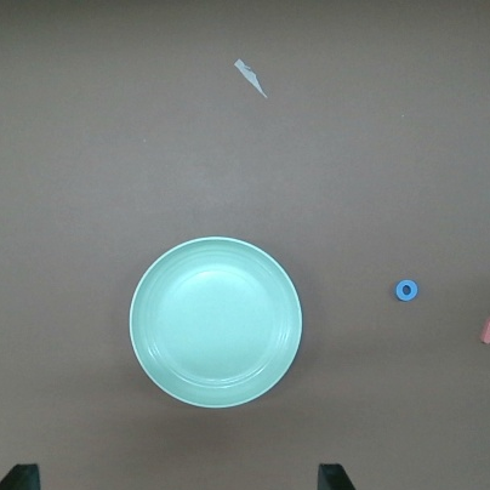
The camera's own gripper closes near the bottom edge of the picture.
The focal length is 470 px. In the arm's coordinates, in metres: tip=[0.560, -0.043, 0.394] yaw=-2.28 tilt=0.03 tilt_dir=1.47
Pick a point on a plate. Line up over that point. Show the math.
Plate: at (215, 306)
Spot straight below the gripper: (210, 313)
Offset right in the image ≈ 0.006 m
Offset up in the image ≈ 0.008 m
Image right, in the arm's axes = (cos(yaw), sin(yaw)) = (cos(-2.28), sin(-2.28)) = (-0.651, -0.759)
Image up, in the arm's axes = (-sin(yaw), cos(yaw)) = (0.759, -0.651)
Move = offset right × image right + offset up × image up = 0.006 × (-0.651, -0.759) + 0.008 × (0.759, -0.651) = (0.002, -0.010) m
Target = tip + move = (0.560, -0.043) + (0.002, -0.010) = (0.562, -0.053) m
Distance to move = √(0.002² + (-0.010)²) = 0.010 m
Already lined up (within 0.02 m)? 0.010 < 0.02, so yes
